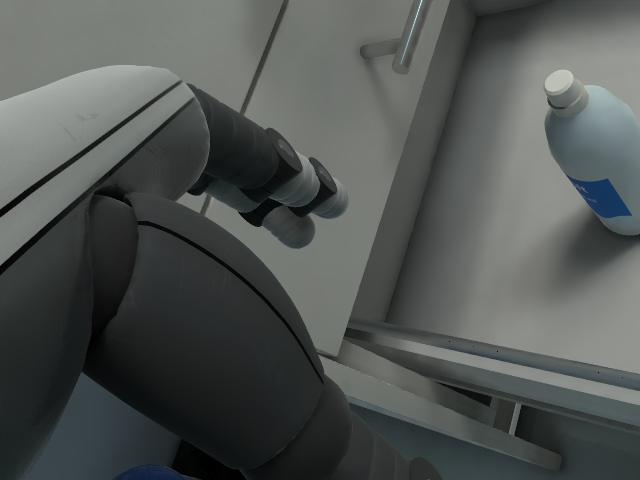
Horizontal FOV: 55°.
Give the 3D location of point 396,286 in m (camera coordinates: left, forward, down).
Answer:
(-0.093, 0.741, 0.056)

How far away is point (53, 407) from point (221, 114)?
3.50 inches

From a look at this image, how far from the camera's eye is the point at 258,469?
101 millimetres

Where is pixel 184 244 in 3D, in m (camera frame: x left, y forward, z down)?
(0.019, 0.086, 0.001)

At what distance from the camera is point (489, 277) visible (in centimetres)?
66.6

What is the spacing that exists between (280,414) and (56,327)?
0.039 metres

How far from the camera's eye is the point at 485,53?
79.9cm

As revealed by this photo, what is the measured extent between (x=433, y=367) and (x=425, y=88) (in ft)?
1.174

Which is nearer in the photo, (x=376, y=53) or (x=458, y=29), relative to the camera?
(x=376, y=53)

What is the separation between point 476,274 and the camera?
67.8cm

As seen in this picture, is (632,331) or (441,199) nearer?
(632,331)

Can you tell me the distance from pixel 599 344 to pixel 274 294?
548mm

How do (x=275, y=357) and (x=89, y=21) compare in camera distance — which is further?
(x=89, y=21)

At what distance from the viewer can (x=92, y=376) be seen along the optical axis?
8.8 cm

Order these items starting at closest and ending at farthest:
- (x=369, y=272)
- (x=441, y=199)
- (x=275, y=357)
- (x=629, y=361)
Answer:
(x=275, y=357), (x=629, y=361), (x=369, y=272), (x=441, y=199)

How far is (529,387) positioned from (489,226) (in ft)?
0.793

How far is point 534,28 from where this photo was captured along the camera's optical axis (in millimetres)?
763

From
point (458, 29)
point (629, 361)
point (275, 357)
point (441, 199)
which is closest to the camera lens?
point (275, 357)

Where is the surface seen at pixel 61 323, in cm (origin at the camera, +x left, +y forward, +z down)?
(3.0, 7.1, 1.0)

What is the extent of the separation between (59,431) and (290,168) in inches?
33.53

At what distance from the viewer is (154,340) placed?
83 millimetres

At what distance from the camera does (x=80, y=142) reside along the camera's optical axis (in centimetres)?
8.8

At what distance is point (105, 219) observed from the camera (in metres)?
0.084
